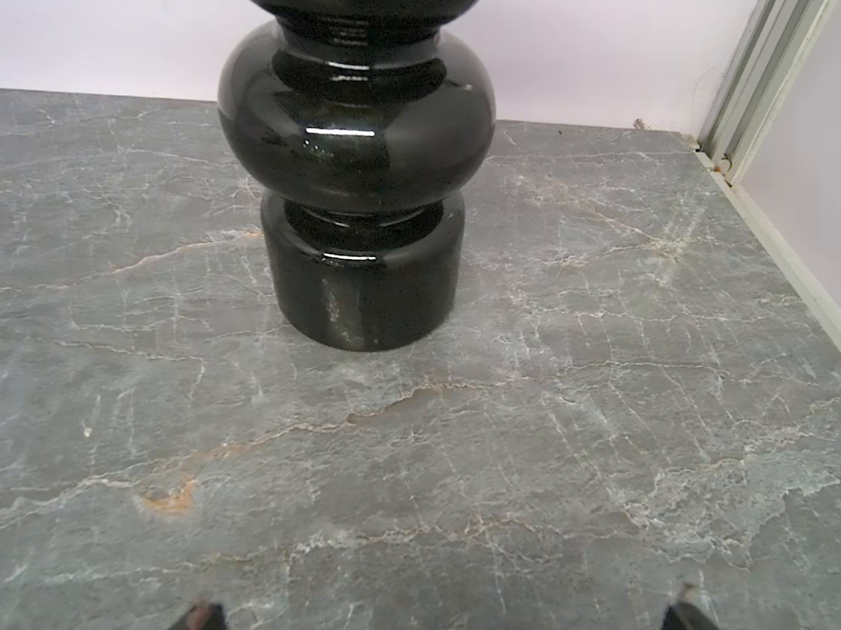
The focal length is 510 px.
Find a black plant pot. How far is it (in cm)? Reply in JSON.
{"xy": [311, 114], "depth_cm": 16.3}
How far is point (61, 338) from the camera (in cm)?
22.8
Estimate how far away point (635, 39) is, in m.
0.379
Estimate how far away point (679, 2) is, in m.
0.366
